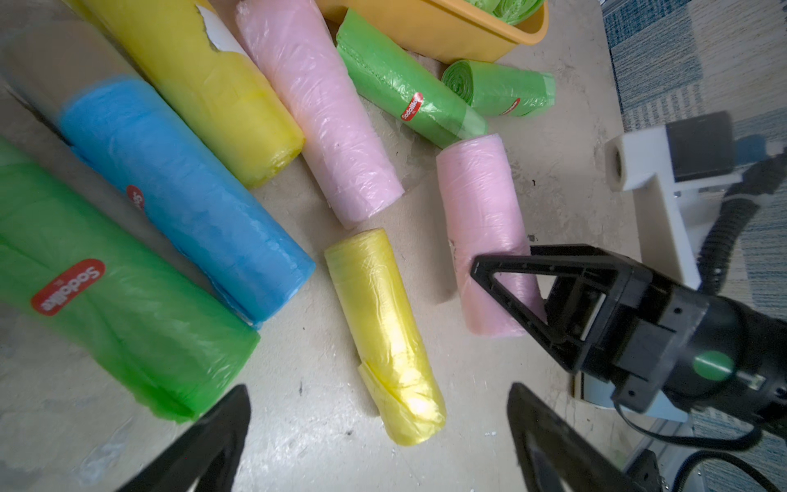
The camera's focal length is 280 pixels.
Q: What lateral offset do the fingertips have to make up to be aligned with the pale yellow roll seen at column 394, row 370? Give it in cm. Digits only. Use signs: + is right.
A: +0.9
Q: What lateral offset do the fingertips have to make up to be aligned with the big green roll seen at column 80, row 275? Give it in cm. Digits only. Count right as positive.
A: -11.6
Q: What lateral offset do the fingertips have to make up to be aligned with the blue roll seen at column 127, row 134? Give it in cm. Digits only. Count right as positive.
A: -10.9
Q: In the end effector frame, what up/down move lines me up with the blue roll seen at column 127, row 134? Give it in cm. Digits only. Count down as positive.
A: -7.2
Q: In the tool frame, what's the up-or-down component of the offset to the big green roll seen at column 80, row 275 from the tool axis? Give it in cm. Digits only. Use signs: + is down.
A: -2.8
Q: how far do I still have to push forward to be even with the blue roll seen at column 127, row 134
Give it in cm. Digits only.
A: 6.2
